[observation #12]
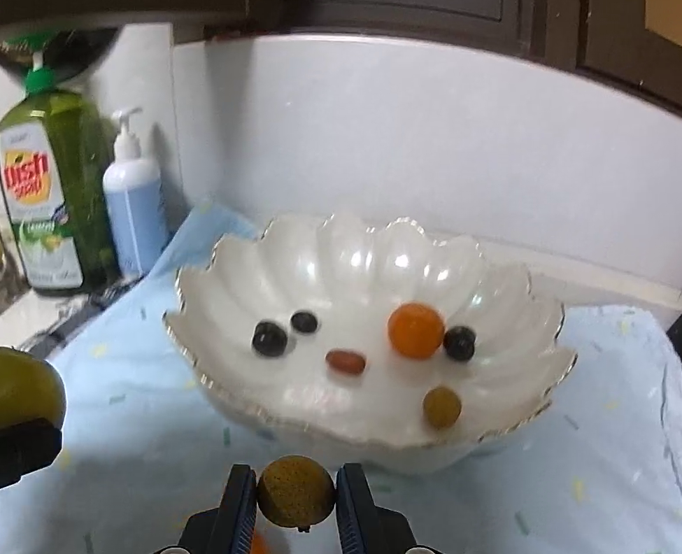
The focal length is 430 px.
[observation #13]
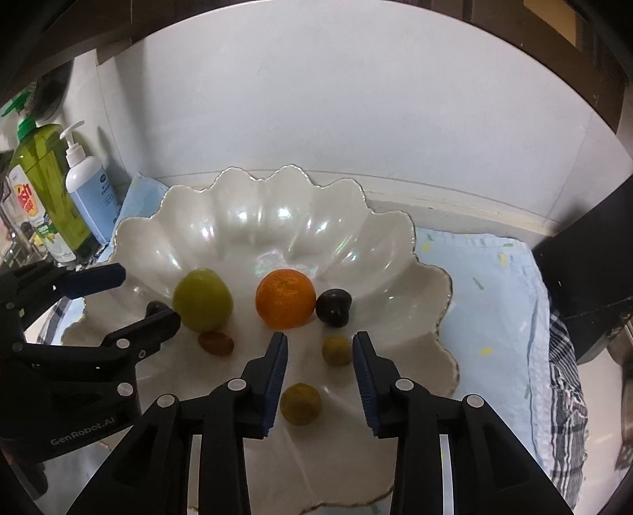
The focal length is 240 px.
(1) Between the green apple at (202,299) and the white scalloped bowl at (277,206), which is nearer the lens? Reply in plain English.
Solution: The green apple is the nearer one.
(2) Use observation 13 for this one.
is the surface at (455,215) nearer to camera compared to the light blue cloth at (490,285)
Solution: no
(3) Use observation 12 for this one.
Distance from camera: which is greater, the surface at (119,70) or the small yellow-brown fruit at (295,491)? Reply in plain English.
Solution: The farther one is the surface at (119,70).
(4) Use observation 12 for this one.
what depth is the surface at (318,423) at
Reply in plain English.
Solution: That's 26.6 cm.
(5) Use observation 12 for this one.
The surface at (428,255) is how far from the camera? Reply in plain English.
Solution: I'd estimate 40.4 cm.
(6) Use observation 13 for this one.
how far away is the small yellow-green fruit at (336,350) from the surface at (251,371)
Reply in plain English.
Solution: Around 8.8 cm.
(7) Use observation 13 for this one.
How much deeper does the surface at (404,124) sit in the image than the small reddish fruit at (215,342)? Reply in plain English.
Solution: Approximately 2.5 cm.
